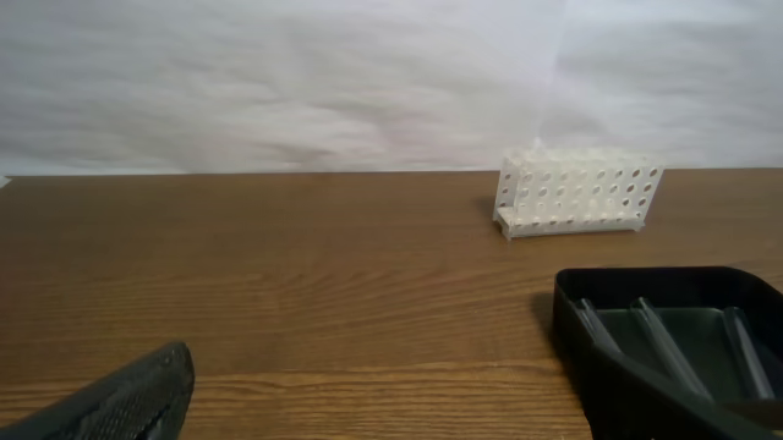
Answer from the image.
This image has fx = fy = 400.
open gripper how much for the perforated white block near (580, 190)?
Approximately 0.098 m
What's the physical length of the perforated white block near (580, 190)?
Approximately 0.184 m
